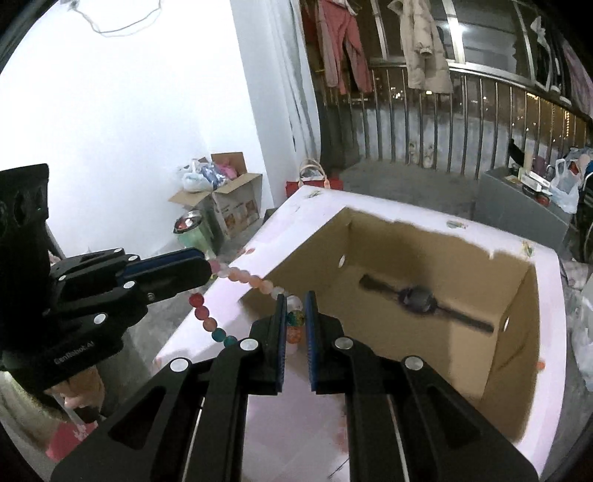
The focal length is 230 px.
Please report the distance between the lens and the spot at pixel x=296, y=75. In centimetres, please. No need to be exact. Roughly 106 centimetres.
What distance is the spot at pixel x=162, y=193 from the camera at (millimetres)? Maybe 1315 millimetres.
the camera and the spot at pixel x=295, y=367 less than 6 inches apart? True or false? False
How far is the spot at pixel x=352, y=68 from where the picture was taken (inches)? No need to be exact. Looks like 58 inches.
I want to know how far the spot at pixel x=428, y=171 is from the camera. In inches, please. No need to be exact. Estimated at 71 inches.
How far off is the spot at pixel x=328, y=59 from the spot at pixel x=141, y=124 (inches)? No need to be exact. About 53 inches.
